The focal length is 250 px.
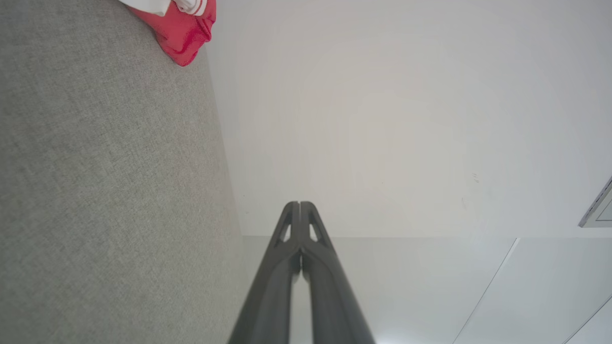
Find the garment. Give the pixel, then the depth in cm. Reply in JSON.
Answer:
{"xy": [184, 29], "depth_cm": 21.2}

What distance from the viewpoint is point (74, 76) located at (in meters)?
0.134

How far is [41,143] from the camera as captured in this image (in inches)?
4.63

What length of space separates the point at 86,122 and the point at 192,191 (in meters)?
0.138

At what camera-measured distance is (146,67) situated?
196mm

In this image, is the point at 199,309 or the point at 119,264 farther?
the point at 199,309

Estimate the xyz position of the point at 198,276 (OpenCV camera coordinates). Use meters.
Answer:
(-0.125, 0.120, 0.286)

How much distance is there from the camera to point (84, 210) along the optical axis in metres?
0.142

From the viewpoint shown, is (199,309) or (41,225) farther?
(199,309)

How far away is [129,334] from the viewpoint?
180 mm

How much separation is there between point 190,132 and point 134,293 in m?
0.160

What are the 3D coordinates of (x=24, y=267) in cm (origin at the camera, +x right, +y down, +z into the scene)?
(-13.5, 4.6, 11.1)

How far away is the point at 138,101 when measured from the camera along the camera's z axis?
0.610 feet

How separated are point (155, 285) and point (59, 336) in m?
0.081

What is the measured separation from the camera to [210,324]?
32.1 centimetres

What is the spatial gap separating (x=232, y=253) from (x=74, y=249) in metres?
0.299

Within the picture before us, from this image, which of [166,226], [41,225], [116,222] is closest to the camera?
[41,225]

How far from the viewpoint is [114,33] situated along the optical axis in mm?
162
